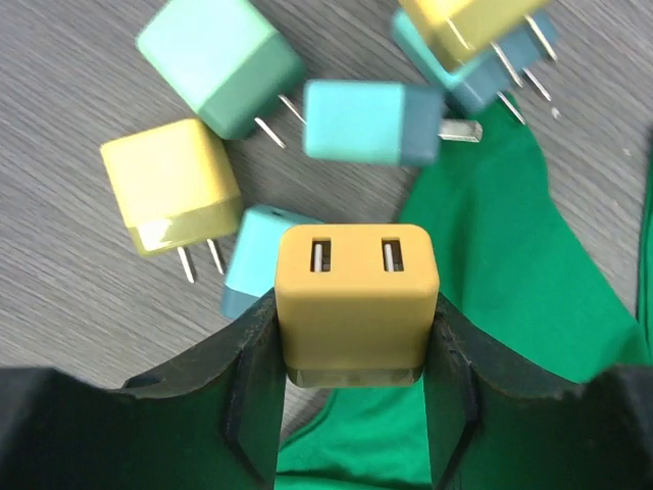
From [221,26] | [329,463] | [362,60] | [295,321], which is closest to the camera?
[295,321]

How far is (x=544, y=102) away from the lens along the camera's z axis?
0.578 feet

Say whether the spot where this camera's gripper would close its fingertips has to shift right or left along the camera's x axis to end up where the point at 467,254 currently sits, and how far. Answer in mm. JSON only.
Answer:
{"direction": "right", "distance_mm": 50}

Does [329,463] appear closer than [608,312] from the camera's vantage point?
No

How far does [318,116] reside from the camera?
0.14m

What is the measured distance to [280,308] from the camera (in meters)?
0.11

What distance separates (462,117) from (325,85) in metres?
0.06

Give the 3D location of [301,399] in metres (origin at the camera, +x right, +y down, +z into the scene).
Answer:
(-0.012, 0.075, 0.213)

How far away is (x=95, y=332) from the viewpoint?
21.0 centimetres

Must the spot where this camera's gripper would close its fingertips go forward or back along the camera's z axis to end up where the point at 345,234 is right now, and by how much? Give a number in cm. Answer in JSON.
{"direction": "back", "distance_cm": 3.2}

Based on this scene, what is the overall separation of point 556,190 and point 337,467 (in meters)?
0.17

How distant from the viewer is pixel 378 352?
116 mm

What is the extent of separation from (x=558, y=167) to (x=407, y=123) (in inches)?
3.28

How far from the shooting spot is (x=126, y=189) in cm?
16.5

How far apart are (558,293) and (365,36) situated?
0.446 ft

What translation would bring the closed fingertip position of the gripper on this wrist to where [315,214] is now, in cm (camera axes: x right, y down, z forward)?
(-1.3, -3.2, 4.3)

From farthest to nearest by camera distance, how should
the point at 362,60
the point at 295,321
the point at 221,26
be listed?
the point at 362,60
the point at 221,26
the point at 295,321

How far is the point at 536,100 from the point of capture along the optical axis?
0.18 m

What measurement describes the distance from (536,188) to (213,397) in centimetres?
14.4

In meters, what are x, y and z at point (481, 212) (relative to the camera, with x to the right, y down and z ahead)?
(0.061, -0.013, 0.170)

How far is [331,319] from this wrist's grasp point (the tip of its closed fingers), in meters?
0.04

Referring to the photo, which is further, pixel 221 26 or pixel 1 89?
pixel 1 89

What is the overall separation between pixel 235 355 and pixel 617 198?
0.585 ft

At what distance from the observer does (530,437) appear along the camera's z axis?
0.167 feet

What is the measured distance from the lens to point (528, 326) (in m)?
0.19

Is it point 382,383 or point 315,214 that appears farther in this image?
point 315,214

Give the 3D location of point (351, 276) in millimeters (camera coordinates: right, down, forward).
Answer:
(6, 8, 107)
